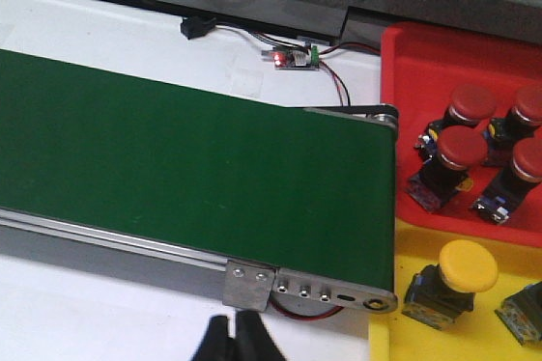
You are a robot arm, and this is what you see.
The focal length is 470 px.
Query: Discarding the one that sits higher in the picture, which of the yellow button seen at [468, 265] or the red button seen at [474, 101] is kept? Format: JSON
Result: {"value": "the yellow button"}
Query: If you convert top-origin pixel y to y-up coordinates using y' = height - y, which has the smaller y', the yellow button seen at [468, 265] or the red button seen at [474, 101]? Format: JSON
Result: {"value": "the yellow button"}
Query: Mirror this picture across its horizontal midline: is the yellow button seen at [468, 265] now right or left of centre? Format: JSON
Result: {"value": "right"}
